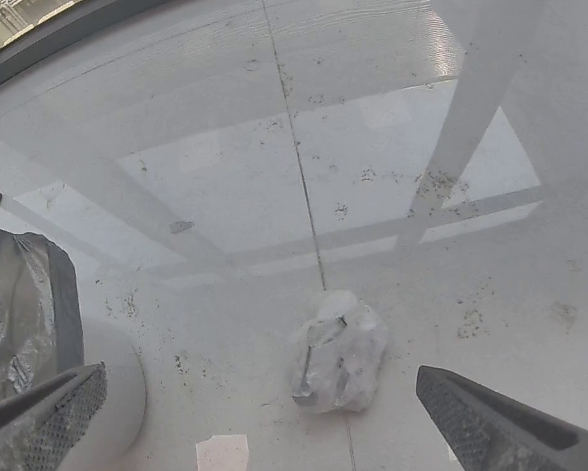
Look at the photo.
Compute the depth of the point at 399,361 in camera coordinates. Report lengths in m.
0.308
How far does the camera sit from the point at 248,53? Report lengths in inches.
18.6
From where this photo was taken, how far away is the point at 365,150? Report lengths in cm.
38.4
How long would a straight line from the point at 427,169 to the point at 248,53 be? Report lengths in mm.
329
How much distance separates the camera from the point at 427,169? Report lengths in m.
0.365
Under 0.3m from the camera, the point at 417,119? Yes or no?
No.
